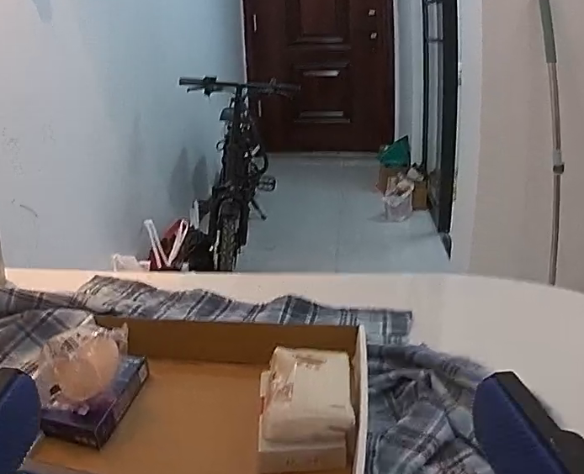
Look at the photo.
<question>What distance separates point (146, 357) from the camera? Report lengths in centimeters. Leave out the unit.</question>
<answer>44.4</answer>
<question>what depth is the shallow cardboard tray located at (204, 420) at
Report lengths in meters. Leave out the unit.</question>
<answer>0.367</answer>
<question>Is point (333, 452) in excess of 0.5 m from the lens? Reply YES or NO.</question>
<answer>NO</answer>
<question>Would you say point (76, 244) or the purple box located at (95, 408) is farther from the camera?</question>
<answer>point (76, 244)</answer>
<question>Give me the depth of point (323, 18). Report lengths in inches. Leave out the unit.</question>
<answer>154.3</answer>
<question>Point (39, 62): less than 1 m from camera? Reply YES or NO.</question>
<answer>NO</answer>
